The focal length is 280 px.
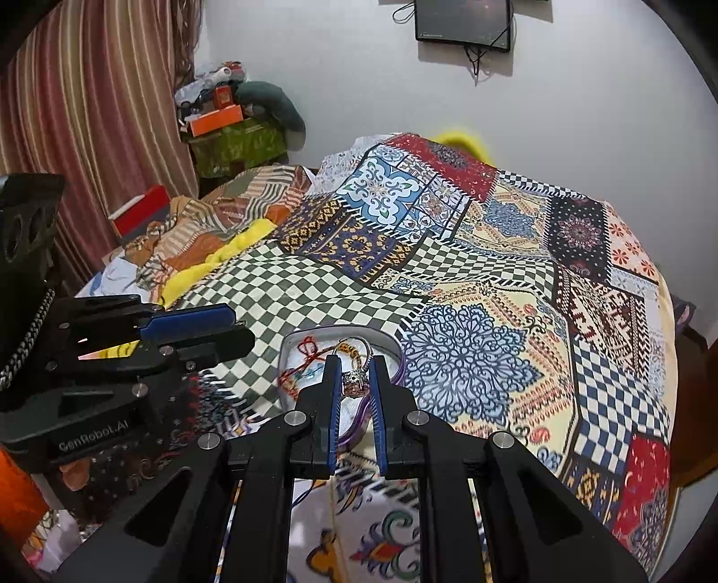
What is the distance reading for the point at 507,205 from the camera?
49.9 cm

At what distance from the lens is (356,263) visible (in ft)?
1.174

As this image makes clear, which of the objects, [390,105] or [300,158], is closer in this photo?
[390,105]

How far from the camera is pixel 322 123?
133.9 centimetres

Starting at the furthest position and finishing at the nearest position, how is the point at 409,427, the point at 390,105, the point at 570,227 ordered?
the point at 390,105, the point at 570,227, the point at 409,427

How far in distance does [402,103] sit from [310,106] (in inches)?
21.39

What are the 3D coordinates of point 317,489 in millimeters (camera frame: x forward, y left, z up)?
(151, 21, -129)

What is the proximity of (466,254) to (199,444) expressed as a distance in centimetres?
40.6

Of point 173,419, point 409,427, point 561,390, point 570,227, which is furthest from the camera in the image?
point 570,227

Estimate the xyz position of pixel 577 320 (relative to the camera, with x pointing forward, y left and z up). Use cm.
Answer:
(24.9, -27.4, -3.0)

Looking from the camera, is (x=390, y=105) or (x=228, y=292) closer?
(x=228, y=292)

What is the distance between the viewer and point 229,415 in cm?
21.2

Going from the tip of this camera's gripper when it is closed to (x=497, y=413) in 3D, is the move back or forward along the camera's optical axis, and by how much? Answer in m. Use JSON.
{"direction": "forward", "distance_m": 0.038}

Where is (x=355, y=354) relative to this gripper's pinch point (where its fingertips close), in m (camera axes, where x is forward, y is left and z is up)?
(0.084, -0.004, -0.009)

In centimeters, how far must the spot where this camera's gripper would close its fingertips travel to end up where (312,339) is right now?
10.1

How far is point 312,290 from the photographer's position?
31.0 centimetres

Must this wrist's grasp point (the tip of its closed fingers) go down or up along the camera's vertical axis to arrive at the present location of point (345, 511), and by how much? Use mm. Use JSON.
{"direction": "down", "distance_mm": 92}

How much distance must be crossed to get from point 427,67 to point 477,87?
234 mm

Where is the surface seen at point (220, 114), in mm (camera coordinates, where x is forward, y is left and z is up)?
(1060, 649, 915)

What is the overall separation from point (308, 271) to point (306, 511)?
255mm

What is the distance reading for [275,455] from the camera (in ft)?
0.205

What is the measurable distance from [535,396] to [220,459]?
0.208m

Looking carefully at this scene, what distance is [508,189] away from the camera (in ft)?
1.718

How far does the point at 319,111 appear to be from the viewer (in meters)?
1.288

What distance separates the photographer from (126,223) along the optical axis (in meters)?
0.823

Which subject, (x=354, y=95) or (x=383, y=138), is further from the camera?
(x=354, y=95)

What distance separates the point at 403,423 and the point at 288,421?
3.5 cm
